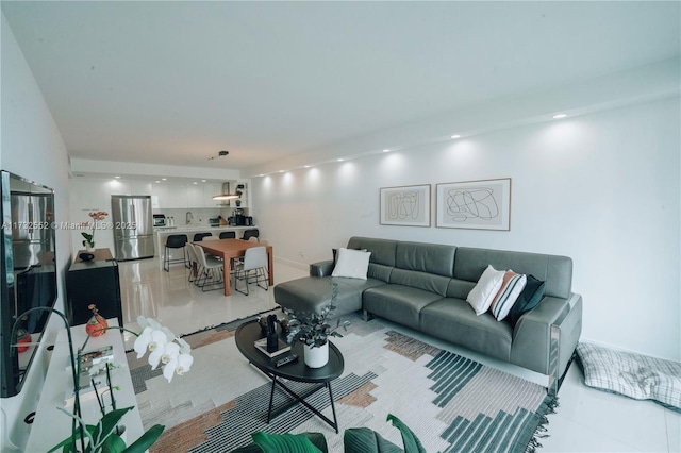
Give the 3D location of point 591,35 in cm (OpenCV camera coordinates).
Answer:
(164, -125, 192)

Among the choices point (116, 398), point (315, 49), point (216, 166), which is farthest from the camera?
point (216, 166)

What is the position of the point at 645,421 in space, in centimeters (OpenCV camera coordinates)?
(200, 128, 193)

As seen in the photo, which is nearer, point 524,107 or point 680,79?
point 680,79

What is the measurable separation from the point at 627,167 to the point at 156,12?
12.2ft

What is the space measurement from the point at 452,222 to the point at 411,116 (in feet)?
4.64

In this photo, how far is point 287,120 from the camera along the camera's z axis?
362 cm

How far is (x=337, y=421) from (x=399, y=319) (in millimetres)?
1385

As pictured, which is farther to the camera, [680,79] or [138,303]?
[138,303]

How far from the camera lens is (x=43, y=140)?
248 centimetres

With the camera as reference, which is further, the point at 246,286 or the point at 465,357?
the point at 246,286

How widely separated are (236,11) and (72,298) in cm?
320

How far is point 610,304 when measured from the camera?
8.96 feet

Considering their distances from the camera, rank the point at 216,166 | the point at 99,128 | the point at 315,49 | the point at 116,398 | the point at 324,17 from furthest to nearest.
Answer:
the point at 216,166 > the point at 99,128 > the point at 315,49 > the point at 324,17 > the point at 116,398

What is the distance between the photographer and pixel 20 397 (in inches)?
52.0

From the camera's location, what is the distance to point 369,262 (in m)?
4.21

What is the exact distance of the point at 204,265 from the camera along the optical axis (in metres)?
4.84

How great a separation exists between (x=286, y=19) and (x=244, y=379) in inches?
102

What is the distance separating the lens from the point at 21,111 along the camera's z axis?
1.81 meters

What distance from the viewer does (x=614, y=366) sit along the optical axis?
2.34m

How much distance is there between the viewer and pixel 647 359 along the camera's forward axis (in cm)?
248

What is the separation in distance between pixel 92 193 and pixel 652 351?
32.1 feet

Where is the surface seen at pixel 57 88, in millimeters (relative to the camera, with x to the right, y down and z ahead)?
(-2409, -1175, 2506)
